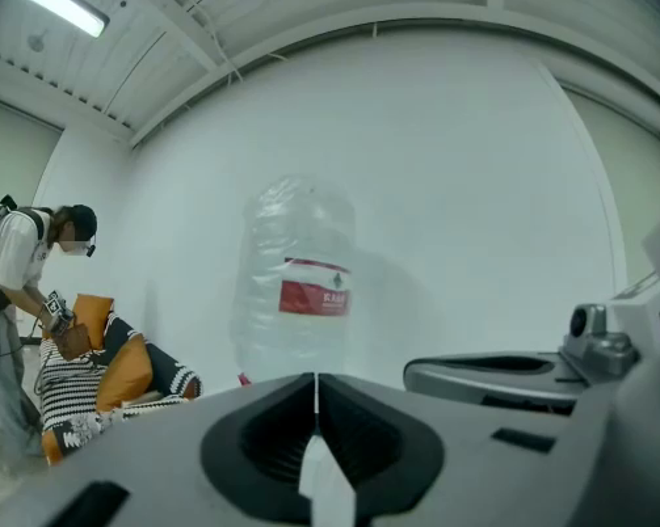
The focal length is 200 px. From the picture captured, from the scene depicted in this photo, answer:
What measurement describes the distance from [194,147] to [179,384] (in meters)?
1.53

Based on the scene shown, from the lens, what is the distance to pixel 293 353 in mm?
336

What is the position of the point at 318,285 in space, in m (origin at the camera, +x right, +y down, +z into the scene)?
(-0.022, 0.040, 0.358)

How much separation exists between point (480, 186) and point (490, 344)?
0.47 metres

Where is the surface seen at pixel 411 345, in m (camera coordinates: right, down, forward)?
(0.230, 0.226, 0.506)

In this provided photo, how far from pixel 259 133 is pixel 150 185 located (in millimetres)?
1286

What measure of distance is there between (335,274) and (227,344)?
0.62 meters

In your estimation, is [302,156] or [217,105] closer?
[302,156]

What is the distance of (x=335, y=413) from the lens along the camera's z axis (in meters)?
0.08

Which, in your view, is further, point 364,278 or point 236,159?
point 236,159

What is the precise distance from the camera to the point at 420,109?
0.65m

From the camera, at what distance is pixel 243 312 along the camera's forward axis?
361 mm

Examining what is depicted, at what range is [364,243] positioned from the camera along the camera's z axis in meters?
0.61

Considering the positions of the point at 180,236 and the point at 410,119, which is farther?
the point at 180,236

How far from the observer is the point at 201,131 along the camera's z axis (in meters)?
1.19

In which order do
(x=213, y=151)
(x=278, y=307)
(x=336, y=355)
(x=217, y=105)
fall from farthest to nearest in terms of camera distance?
(x=217, y=105) → (x=213, y=151) → (x=336, y=355) → (x=278, y=307)

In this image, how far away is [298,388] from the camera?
0.277 feet

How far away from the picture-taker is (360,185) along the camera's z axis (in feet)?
2.17

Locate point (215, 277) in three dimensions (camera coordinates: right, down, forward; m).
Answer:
(-0.510, 0.057, 0.803)

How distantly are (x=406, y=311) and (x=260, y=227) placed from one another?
0.44m

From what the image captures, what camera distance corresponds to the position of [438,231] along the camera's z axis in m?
0.55

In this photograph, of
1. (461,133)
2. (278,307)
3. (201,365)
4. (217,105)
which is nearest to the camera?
(278,307)

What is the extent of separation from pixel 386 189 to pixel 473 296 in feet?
1.38
